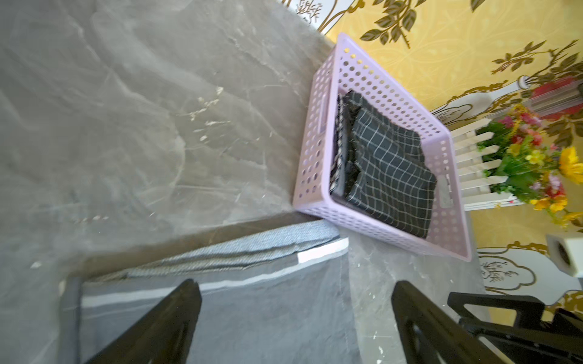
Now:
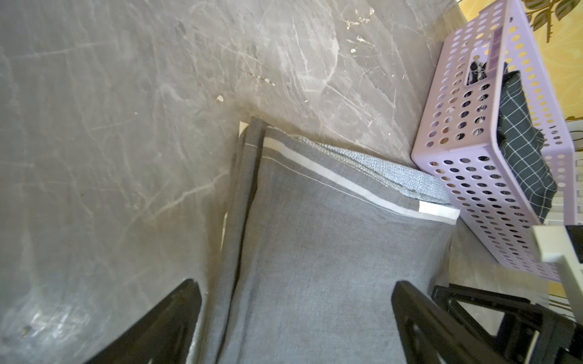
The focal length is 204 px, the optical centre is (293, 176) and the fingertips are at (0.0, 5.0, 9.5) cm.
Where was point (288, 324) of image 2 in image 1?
out of view
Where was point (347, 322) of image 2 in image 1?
out of view
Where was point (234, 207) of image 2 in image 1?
out of view
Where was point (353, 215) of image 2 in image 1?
[222, 304]
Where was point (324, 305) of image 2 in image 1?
out of view
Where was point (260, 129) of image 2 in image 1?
[77, 290]
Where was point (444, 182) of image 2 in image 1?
[327, 218]
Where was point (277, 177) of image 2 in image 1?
[106, 326]
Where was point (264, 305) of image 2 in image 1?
out of view
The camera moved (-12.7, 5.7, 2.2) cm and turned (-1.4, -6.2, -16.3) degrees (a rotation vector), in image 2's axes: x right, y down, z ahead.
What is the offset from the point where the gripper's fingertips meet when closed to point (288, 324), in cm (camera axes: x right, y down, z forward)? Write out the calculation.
Same point in image 1: out of view, so can't triangulate
Depth ≈ 14.2 cm
Right of the camera ≈ -0.3 cm
Down from the camera ≈ 9.7 cm
Offset = (right, down, depth) - fingertips = (-0.3, 9.7, 14.2) - (0.0, 5.0, 9.5) = (-0.3, 4.7, 4.7) cm
Between the fingers? no
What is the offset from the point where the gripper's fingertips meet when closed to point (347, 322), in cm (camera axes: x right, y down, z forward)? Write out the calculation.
Same point in image 1: out of view, so can't triangulate
Depth ≈ 16.5 cm
Right of the camera ≈ 4.4 cm
Down from the camera ≈ 11.1 cm
Offset = (right, down, depth) - fingertips = (4.4, 11.1, 16.5) - (0.0, 5.0, 9.5) = (4.4, 6.1, 7.0) cm
Between the fingers? no
